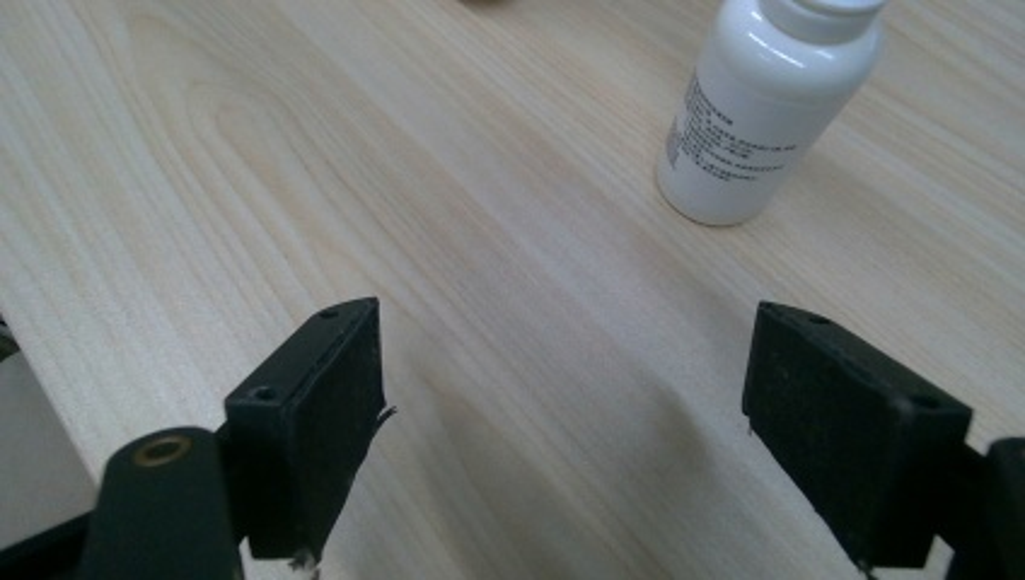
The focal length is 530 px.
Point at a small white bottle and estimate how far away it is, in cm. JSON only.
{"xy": [789, 56], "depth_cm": 9.2}
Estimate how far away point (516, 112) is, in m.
0.151
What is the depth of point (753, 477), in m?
0.112
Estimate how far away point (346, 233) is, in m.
0.134
